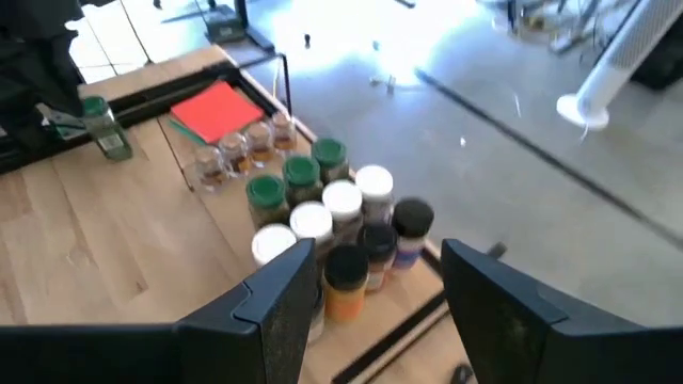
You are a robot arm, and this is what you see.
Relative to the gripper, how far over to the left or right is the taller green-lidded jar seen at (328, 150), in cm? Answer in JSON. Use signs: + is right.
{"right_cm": -3.6}
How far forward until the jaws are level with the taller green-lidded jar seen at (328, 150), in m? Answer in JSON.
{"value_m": 0.327}
